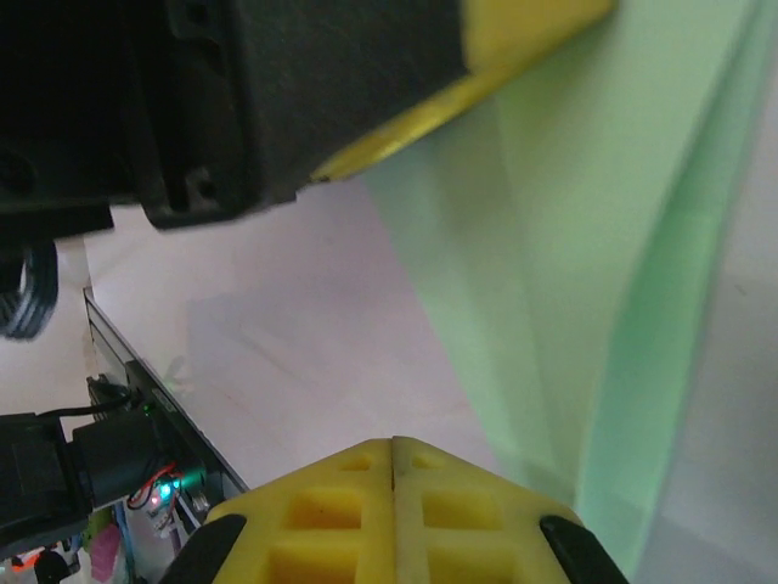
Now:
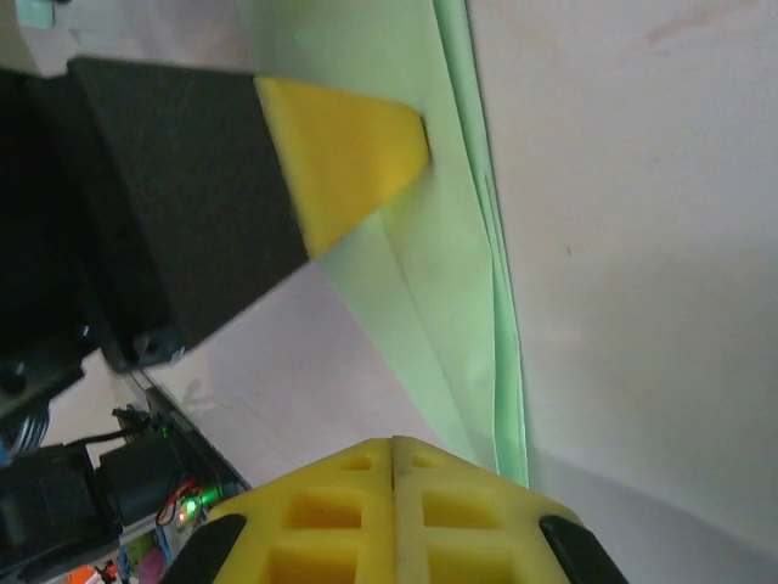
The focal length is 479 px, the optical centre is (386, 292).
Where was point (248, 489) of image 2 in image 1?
[239, 483]
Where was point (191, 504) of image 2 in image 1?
[166, 488]
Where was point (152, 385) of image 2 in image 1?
[133, 357]
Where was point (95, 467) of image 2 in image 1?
[68, 441]
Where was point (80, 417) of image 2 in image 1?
[47, 383]
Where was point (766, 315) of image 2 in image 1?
out of view
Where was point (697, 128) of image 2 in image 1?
out of view
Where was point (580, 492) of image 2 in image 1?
[690, 553]
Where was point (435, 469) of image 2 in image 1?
on the gripper
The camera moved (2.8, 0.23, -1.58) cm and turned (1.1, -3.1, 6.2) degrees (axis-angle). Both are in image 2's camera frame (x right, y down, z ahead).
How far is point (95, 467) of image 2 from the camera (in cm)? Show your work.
Match in image 1: (68, 441)
Lens distortion: small
Without the rotation = (68, 441) rotated by (-1.1, 3.1, -6.2) degrees = (120, 477)
Shift in x = 120 - 95 = 25 px
Pixels from centre = 120 - 386 = -266 px
Depth = (focal length · move right - pixels from centre · move ahead) / shift = (479 · 2.8 - (-266) · (-1.58)) / 25 = (1341.2 - 420.28) / 25 = 920.92 / 25 = 36.8 cm
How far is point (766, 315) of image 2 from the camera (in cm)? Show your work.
Match in image 1: out of view, so can't triangulate
Estimated depth ≈ 7.1 cm
